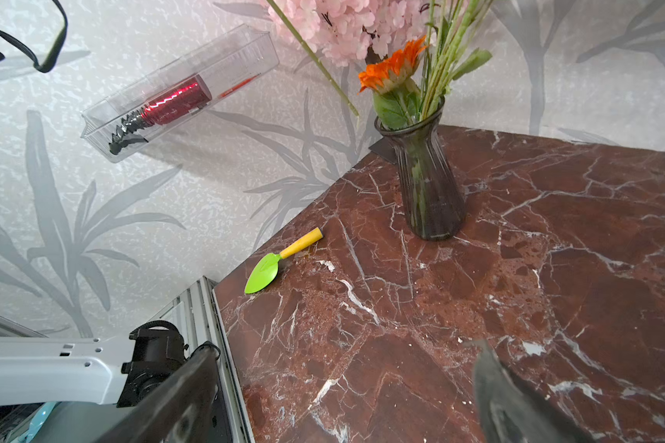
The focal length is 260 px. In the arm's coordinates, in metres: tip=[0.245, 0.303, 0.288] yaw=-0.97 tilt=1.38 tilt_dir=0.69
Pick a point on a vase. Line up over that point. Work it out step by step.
Vase: pixel (432, 197)
Going straight down, the gripper lands: below the picture
Error right in the picture ≈ 0.068 m
Error up in the picture ≈ 0.295 m
Picture right, in the arm's axes = (cos(yaw), sin(yaw)) = (cos(-0.97), sin(-0.97)) = (0.565, -0.825)
Picture up, in the arm's axes = (-sin(yaw), cos(yaw)) = (0.825, 0.565)
Move = error right × picture right + error up × picture up = 0.068 × (0.565, -0.825) + 0.295 × (0.825, 0.565) = (0.282, 0.111) m
Target = tip + move = (0.245, 0.303) + (0.282, 0.111) = (0.527, 0.414) m
Distance to move = √(0.282² + 0.111²) = 0.303 m
Lined up already (within 0.02 m)? 0.303 ≥ 0.02, so no
